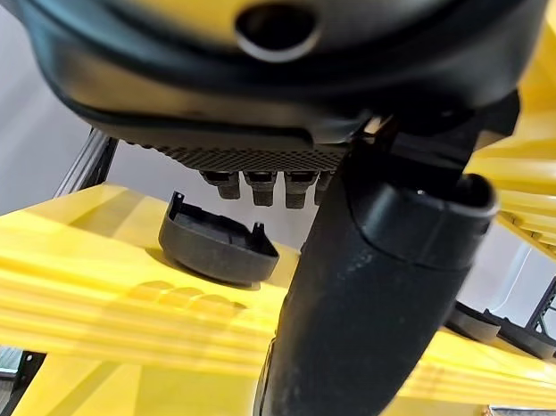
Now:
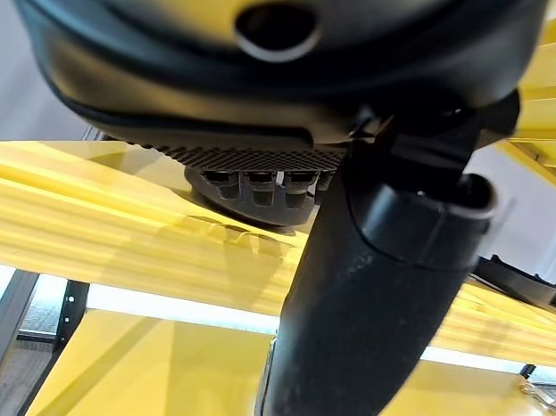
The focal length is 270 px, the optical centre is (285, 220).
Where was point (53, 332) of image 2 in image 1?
[14, 369]
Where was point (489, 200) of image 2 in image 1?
on the gripper
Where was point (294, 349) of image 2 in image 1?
on the gripper
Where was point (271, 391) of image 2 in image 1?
on the gripper
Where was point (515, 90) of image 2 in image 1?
on the gripper
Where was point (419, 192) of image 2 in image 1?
on the gripper
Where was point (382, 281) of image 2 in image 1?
on the gripper
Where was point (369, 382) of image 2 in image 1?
on the gripper
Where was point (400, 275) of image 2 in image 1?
on the gripper
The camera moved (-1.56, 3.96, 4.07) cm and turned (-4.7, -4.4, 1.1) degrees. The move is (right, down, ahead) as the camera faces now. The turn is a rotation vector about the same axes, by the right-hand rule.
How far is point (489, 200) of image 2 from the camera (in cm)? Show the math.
Same point in image 1: it moves with the camera, so can't triangulate
Depth ~ 6.1 cm
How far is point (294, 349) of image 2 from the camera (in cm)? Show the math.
Same point in image 1: it moves with the camera, so can't triangulate
Depth ~ 8.0 cm
